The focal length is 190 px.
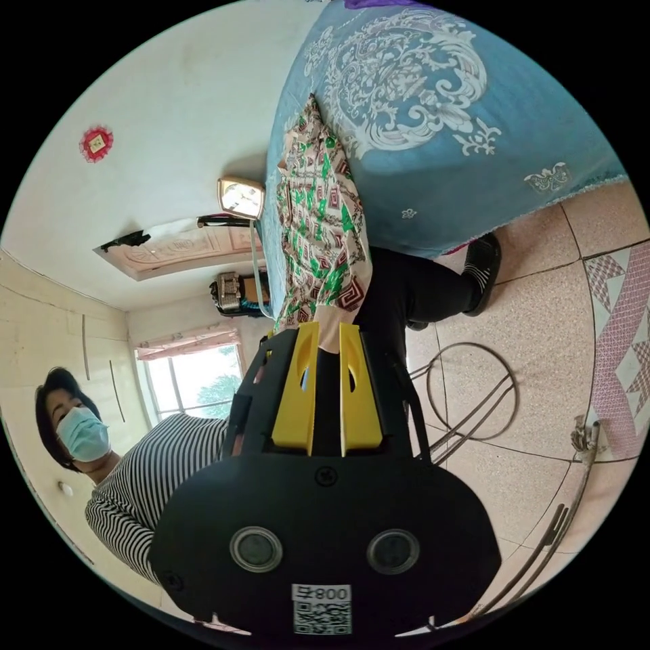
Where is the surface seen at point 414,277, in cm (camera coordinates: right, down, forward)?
(15.9, -9.3, 31.0)

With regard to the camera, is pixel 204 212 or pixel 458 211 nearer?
pixel 458 211

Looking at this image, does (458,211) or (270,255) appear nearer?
(458,211)

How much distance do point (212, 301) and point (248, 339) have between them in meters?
1.011

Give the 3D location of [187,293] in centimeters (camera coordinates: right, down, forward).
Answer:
(-250.9, -66.0, 288.0)

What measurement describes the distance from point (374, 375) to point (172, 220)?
78.09 inches

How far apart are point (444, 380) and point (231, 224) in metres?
1.974

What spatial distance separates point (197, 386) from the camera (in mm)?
3195

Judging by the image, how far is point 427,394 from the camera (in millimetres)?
826

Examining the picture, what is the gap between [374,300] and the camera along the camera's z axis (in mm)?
263

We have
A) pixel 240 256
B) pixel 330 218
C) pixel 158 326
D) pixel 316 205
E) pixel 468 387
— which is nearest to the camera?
pixel 330 218

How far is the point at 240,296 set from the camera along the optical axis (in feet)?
8.282

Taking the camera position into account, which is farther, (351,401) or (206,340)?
(206,340)

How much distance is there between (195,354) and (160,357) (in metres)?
0.716

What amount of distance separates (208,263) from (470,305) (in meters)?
2.758

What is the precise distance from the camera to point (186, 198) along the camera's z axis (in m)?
0.992

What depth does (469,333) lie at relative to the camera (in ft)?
1.926

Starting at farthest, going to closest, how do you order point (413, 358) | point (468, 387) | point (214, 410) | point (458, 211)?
1. point (214, 410)
2. point (413, 358)
3. point (468, 387)
4. point (458, 211)

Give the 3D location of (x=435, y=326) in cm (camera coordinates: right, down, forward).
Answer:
(47.7, -1.7, 74.2)

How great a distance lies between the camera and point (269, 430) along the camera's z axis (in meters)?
0.061

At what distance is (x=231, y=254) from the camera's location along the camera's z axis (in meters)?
2.260

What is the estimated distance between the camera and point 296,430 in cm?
6.2

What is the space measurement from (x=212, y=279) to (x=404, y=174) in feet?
10.332
